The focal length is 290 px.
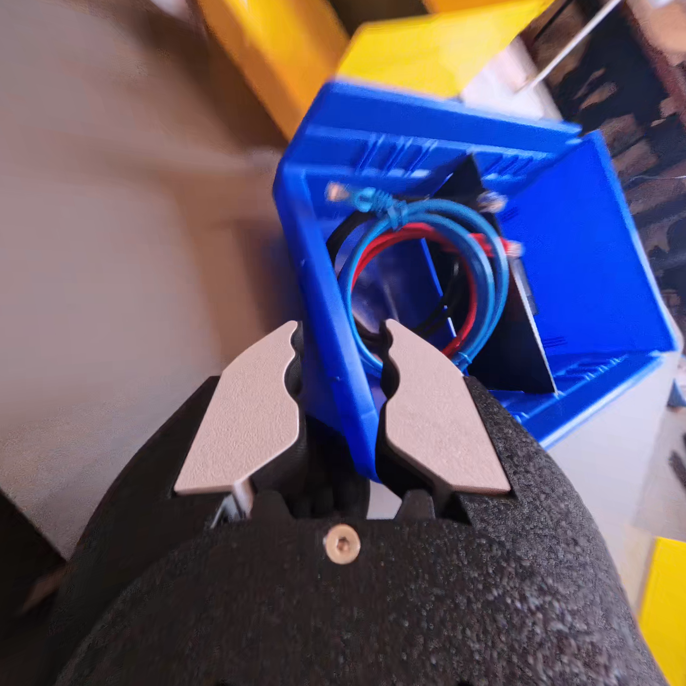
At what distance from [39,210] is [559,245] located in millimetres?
424

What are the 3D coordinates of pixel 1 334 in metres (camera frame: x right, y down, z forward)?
(-0.181, -0.005, 0.152)

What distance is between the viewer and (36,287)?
0.529ft

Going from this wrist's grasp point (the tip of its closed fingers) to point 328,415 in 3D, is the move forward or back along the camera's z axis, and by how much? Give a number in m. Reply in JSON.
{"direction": "forward", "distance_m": 0.072}

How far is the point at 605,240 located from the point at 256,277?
319 millimetres

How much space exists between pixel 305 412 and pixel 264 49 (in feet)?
0.795

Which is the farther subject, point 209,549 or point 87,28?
point 87,28

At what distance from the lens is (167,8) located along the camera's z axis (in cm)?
19.6

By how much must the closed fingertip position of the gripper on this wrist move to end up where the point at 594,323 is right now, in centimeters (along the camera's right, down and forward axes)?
(25.4, -1.2, 14.6)

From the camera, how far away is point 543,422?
0.578 feet

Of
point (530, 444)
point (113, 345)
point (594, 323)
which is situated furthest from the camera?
point (594, 323)

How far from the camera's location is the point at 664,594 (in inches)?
14.54

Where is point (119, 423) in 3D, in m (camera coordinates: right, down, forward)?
(-0.129, 0.046, 0.166)

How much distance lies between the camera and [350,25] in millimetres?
283

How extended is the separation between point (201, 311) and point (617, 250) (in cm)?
36.1

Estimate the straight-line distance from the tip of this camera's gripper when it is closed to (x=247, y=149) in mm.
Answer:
185

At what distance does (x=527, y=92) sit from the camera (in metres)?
0.427

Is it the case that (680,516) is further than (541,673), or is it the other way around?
(680,516)

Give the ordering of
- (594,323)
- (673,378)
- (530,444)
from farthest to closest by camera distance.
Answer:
1. (673,378)
2. (594,323)
3. (530,444)

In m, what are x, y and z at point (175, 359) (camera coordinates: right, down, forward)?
(-0.107, 0.011, 0.183)

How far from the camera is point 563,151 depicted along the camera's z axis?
271 mm

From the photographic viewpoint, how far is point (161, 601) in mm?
43

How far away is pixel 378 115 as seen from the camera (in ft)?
0.538

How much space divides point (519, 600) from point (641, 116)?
1832mm

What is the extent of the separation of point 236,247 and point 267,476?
0.188m

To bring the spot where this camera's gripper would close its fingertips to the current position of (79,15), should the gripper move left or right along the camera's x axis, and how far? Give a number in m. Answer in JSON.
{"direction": "left", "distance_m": 0.178}

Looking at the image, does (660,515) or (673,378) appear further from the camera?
(673,378)
